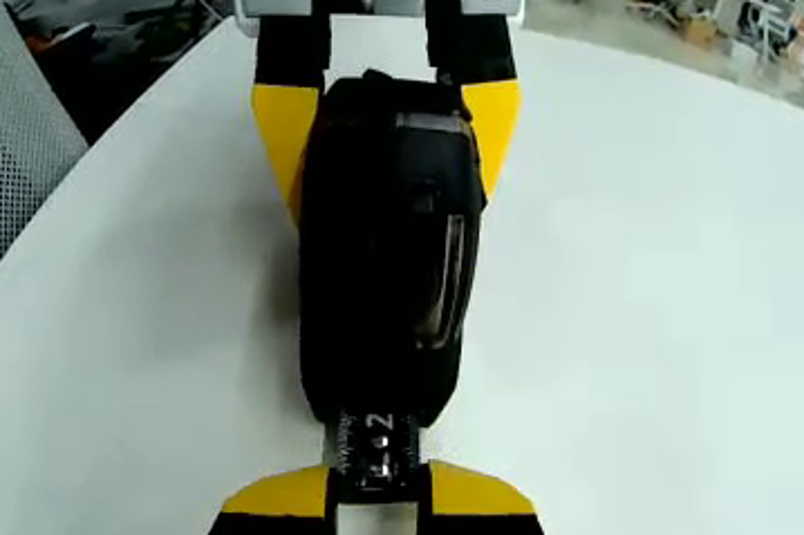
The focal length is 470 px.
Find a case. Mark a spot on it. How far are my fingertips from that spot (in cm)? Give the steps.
Where the fingertips would meet: at (396, 448), depth ≈ 12.5 cm
Case: at (390, 233), depth ≈ 10.5 cm
Forward = object depth - fingertip depth = 10.5 - 12.5 = -2.0 cm
Right of the fingertips ≈ -0.2 cm
Down from the fingertips ≈ -6.1 cm
Total distance = √(forward² + right² + down²) = √((-2.0)² + (-0.2)² + (-6.1)²) = 6.4 cm
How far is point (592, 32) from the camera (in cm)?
292.3
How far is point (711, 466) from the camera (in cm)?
12.5
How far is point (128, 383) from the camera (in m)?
0.141
